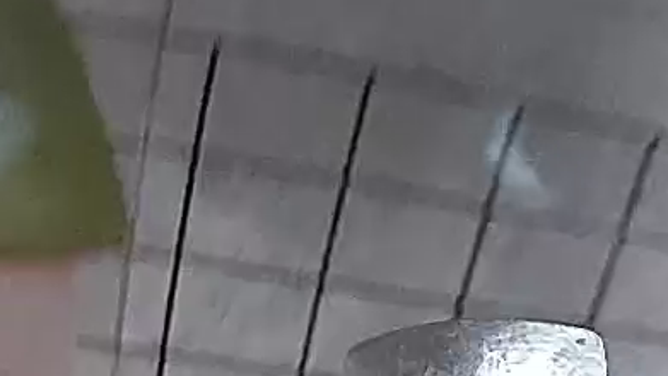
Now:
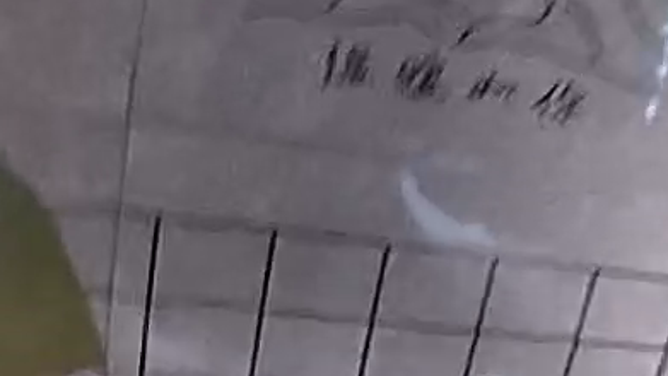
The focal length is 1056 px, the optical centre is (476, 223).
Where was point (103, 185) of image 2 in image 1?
[146, 0]
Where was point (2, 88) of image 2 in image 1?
out of view
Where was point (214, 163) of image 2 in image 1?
out of view
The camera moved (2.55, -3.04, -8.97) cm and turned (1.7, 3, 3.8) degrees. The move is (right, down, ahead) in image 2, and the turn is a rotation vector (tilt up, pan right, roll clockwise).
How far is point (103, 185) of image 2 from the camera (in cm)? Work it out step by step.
Same point in image 1: (146, 0)
Lens distortion: too large to triangulate
Estimated depth ≈ 34.1 cm
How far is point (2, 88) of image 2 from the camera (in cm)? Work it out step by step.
Same point in image 1: out of view, so can't triangulate
Estimated depth ≈ 32.0 cm
